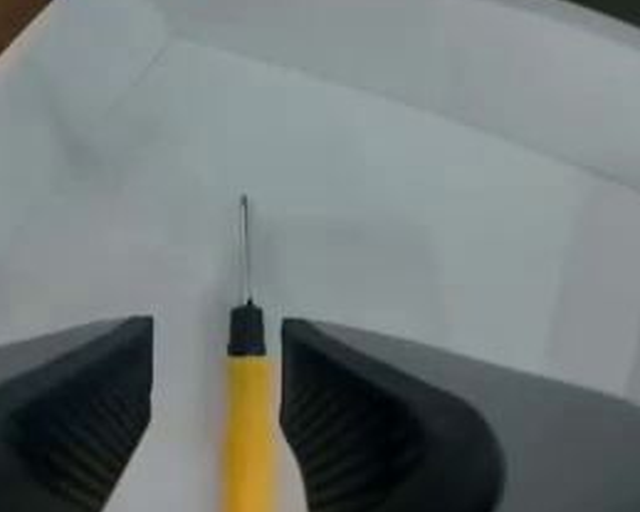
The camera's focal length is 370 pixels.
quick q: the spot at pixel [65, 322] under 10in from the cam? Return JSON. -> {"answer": true}
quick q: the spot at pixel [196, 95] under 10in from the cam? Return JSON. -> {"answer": true}
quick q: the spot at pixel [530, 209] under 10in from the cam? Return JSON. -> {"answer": true}
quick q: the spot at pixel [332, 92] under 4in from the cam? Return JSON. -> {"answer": false}
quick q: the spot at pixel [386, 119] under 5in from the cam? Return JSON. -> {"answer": false}
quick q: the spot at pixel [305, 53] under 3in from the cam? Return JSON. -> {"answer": false}
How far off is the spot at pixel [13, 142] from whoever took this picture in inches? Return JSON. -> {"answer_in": 5.8}
